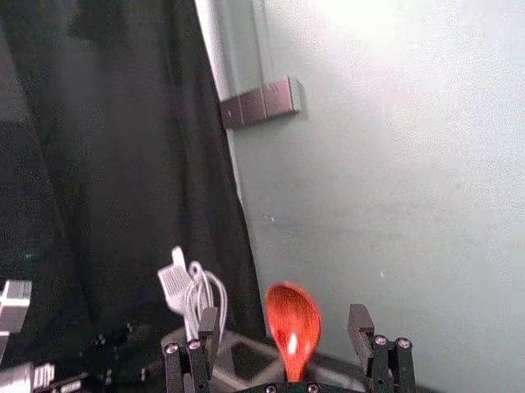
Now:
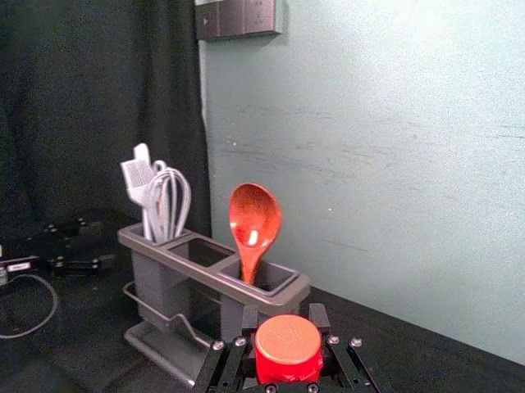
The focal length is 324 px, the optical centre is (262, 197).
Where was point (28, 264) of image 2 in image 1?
[79, 384]
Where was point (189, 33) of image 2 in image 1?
[216, 124]
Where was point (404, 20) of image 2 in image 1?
[416, 78]
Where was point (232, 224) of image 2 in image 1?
[272, 327]
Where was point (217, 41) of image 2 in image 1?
[243, 127]
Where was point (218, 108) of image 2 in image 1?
[252, 187]
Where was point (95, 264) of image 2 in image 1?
[143, 375]
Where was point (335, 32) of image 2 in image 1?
[351, 100]
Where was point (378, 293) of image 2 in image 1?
[459, 365]
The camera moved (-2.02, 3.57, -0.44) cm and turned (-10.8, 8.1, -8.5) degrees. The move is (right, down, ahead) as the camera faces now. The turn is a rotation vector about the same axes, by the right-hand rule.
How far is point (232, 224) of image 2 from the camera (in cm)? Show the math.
Match in image 1: (272, 327)
Lens distortion: small
Without the rotation = (272, 327) rotated by (10.8, -8.1, 8.5) degrees = (213, 258)
Disparity in y = 258 - 224 = 34 px
Pixels from centre = 258 - 197 = 61 px
Depth = (focal length × move down - pixels from centre × move ahead) / disparity = (324 × 3.57 - 61 × (-0.44)) / 34 = (1156.68 - (-26.84)) / 34 = 1183.52 / 34 = 34.8 cm
